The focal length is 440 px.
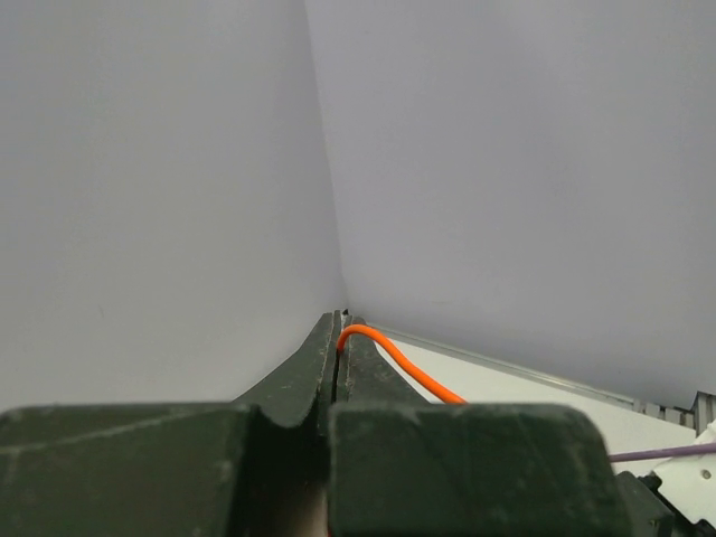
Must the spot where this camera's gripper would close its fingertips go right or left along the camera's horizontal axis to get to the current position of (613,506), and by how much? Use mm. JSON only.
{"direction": "right", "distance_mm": 23}

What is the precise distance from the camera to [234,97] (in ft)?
2.276

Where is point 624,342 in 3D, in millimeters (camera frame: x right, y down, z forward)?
(465, 120, 766)

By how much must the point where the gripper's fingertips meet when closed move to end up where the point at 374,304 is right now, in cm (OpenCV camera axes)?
(3.7, 5.7, 92.3)

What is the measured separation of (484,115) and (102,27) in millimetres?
549

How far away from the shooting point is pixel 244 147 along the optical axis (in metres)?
0.736

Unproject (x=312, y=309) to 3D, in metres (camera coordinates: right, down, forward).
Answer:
(-0.112, 0.080, 1.009)

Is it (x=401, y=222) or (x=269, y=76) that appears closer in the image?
(x=269, y=76)

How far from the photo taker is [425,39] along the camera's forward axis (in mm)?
711

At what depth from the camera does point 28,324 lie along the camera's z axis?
0.519 metres

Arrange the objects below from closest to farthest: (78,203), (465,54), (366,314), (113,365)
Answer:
1. (78,203)
2. (113,365)
3. (465,54)
4. (366,314)

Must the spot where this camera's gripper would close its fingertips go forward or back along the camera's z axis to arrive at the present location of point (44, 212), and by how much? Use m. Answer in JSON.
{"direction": "forward", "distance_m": 0.352}

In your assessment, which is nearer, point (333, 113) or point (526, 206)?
point (526, 206)

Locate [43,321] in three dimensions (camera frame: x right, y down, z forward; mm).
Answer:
(-390, 58, 531)

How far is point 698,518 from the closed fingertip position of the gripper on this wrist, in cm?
35.9

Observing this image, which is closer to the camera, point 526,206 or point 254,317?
point 526,206

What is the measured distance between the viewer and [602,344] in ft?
2.594

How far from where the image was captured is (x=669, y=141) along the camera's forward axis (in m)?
0.596

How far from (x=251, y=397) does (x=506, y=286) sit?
82.2 centimetres

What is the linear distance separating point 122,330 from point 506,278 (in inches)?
25.98

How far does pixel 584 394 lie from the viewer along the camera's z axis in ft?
2.659

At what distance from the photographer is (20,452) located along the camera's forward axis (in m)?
0.032

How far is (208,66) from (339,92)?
277 millimetres

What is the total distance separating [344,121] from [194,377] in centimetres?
56.0

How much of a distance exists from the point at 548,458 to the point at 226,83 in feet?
2.457

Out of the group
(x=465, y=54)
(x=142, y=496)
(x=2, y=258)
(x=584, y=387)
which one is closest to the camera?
(x=142, y=496)

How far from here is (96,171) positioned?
541 millimetres
